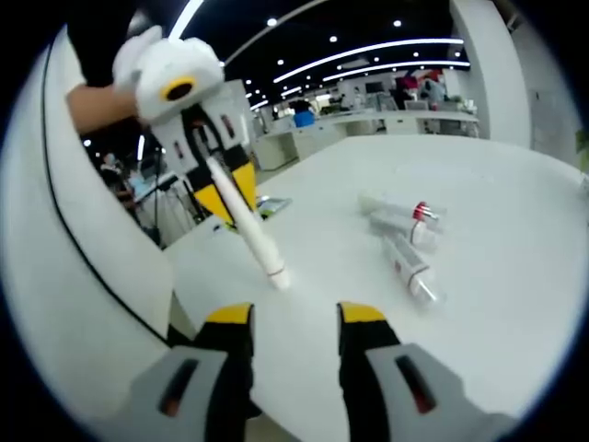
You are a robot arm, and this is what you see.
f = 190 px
The white tube at x=250, y=226 — depth, in inches? Just the number. Not visible? Then just say NOT_FOUND.
Answer: 7.3
What's the distance from my viewpoint to the spot at pixel x=342, y=309, in inches? Just the number.
Answer: 3.8
